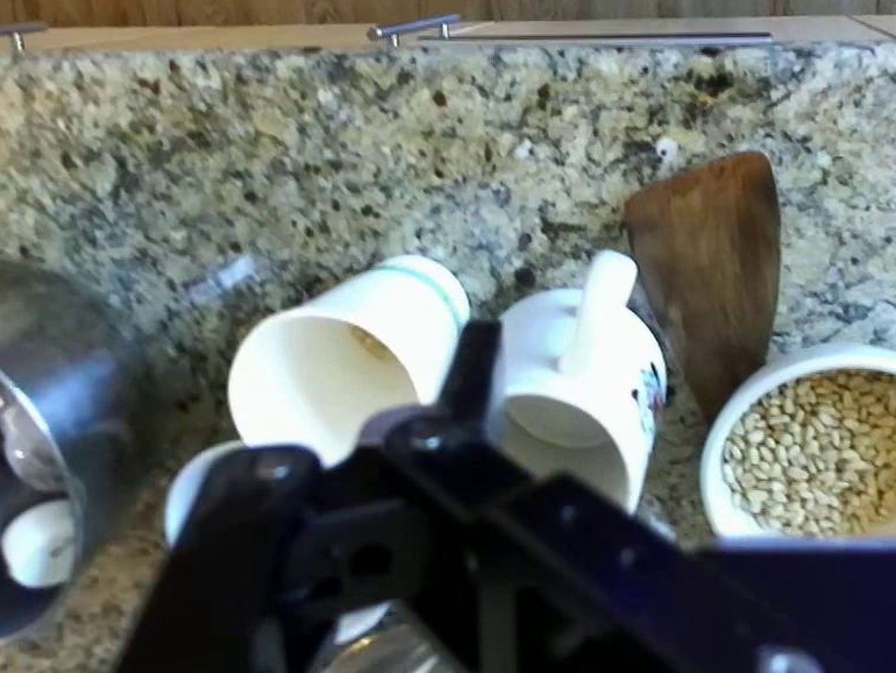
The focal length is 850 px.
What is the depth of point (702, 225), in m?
0.410
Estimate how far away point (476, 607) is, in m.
0.099
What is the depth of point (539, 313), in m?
0.415
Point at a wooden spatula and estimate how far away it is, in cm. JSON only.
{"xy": [706, 214], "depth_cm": 40.8}
